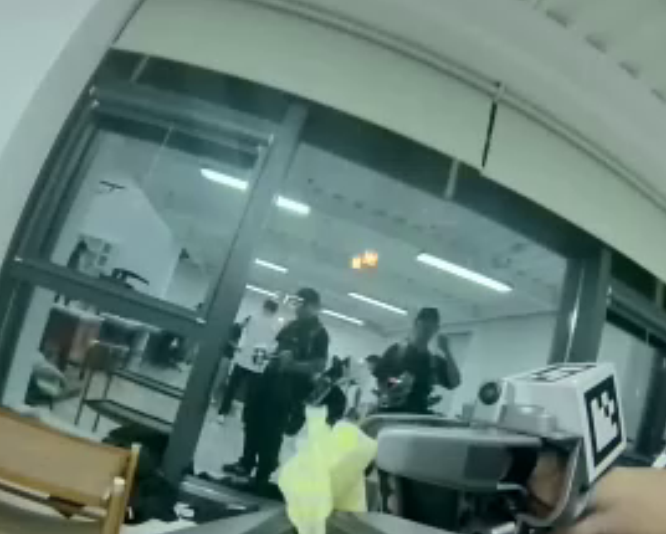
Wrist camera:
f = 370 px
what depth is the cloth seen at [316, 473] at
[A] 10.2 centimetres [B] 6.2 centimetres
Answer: [A]
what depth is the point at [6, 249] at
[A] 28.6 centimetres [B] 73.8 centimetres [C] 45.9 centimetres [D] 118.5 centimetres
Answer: [D]
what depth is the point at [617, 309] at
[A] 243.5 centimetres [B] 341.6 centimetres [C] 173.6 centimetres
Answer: [C]
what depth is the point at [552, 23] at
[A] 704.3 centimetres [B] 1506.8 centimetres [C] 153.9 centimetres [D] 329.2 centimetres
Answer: [C]
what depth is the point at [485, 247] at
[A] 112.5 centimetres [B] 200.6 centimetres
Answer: [B]
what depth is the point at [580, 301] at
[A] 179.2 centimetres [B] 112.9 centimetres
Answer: [A]
